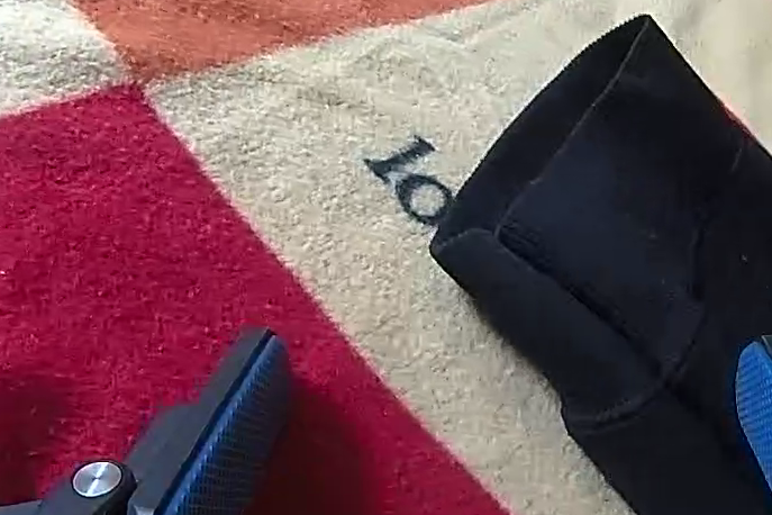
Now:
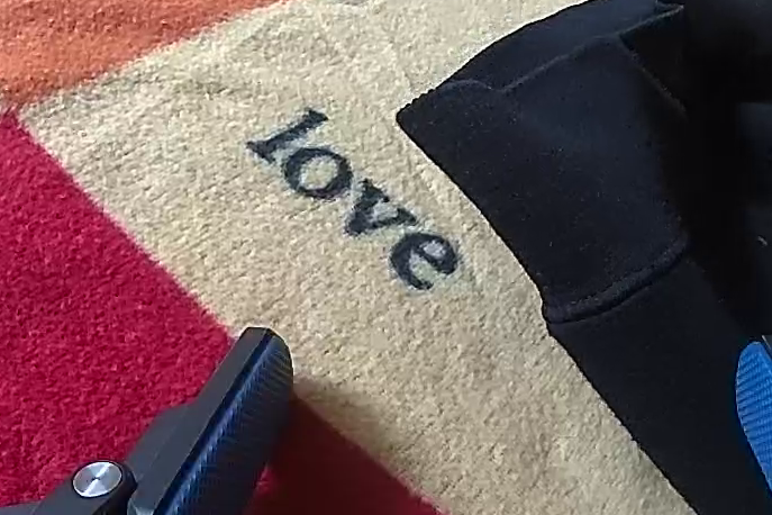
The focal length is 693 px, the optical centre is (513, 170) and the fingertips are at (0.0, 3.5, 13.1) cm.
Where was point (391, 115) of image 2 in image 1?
[485, 156]
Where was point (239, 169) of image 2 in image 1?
[358, 184]
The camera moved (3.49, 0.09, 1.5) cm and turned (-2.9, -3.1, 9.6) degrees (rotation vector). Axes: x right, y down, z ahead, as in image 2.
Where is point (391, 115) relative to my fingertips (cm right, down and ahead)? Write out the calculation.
In image 1: (485, 156)
Lens distortion: small
Without the rotation = (485, 156) rotated by (2.9, 3.1, -9.6) degrees = (517, 123)
Disparity in x = 517 - 391 = 126 px
Pixels from centre = 517 - 513 = 4 px
Depth = (focal length * move right - pixels from centre * move ahead) / disparity = (693 * 3.49 - 4 * 1.5) / 126 = (2418.57 - 6) / 126 = 2412.57 / 126 = 19.1 cm
Right of the camera = (x - centre x) * depth / focal length = (391 - 513) * 19.1 / 693 = -3.4 cm
Down from the camera = (y - centre y) * depth / focal length = (115 - 170) * 19.1 / 693 = -1.5 cm
From the fingertips = (right, down, depth) - fingertips = (-3.4, -1.5, 19.1) - (0.0, 3.5, 13.1) = (-3.4, -5.0, 6.0) cm
If I closed now, would that point be between the fingertips? no
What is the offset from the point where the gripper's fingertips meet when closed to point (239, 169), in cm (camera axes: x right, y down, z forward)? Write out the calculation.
In image 1: (358, 184)
Lens distortion: too large to triangulate
Estimated depth ~ 15.1 cm
Right of the camera ~ -6.3 cm
Down from the camera ~ 0.0 cm
From the fingertips = (right, down, depth) - fingertips = (-6.3, 0.0, 15.1) - (0.0, 3.5, 13.1) = (-6.3, -3.5, 2.0) cm
If I closed now, would that point be between the fingertips? no
